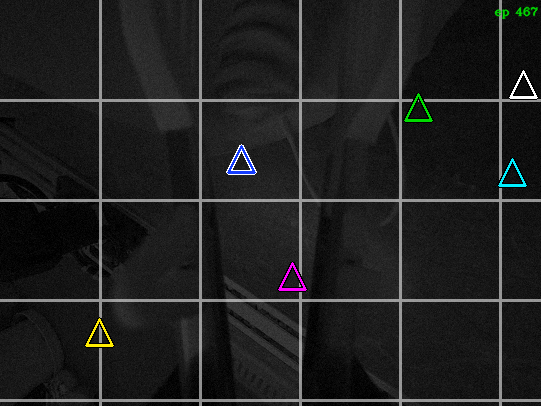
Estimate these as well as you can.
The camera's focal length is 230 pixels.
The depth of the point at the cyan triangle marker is 17.1 cm.
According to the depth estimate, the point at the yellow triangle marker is 44.1 cm from the camera.
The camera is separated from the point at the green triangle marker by 18.3 cm.
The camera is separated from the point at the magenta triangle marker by 25.9 cm.
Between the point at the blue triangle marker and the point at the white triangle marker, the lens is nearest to the point at the white triangle marker.
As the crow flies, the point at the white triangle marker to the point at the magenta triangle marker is 24.0 cm.
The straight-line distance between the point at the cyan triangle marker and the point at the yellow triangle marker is 63.1 cm.
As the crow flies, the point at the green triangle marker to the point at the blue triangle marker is 16.8 cm.
